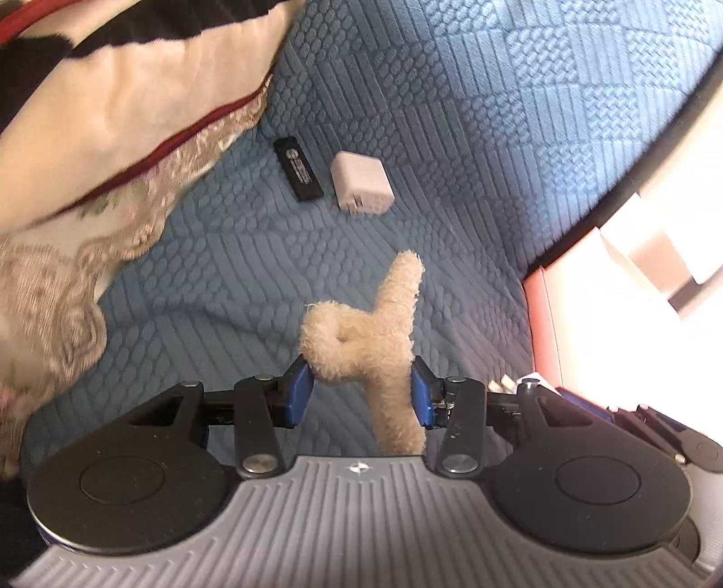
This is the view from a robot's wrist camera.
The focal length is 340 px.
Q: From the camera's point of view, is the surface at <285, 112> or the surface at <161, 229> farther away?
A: The surface at <285, 112> is the farther one.
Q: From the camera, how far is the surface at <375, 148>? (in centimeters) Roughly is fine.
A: Roughly 33 cm.
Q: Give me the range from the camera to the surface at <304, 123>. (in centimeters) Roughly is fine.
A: Looks like 32 cm.
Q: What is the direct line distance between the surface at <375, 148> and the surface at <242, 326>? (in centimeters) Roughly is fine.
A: roughly 23 cm
